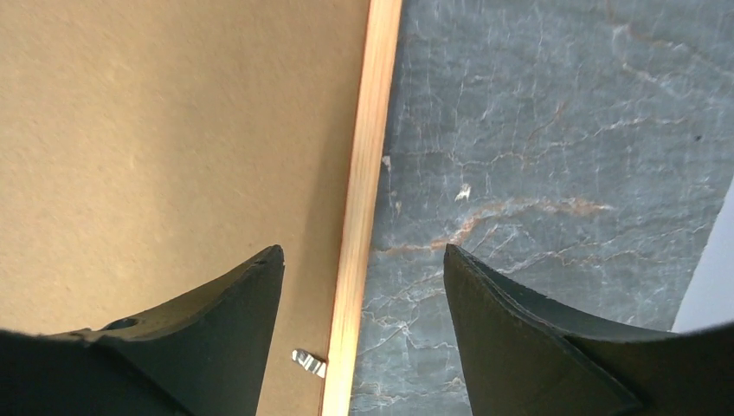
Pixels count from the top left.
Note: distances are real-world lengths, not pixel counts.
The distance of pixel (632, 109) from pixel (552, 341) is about 0.22 m.
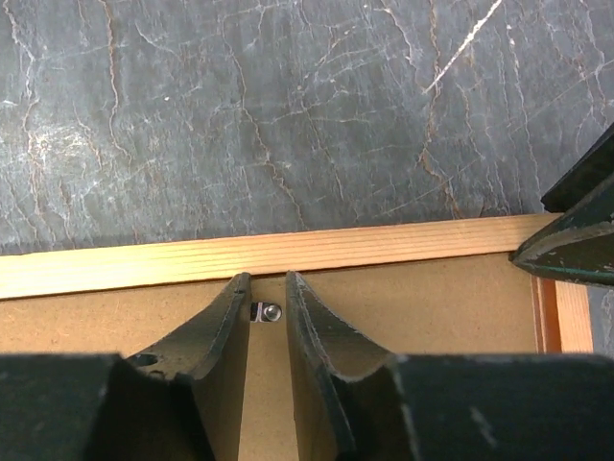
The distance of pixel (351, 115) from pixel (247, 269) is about 0.08 m.
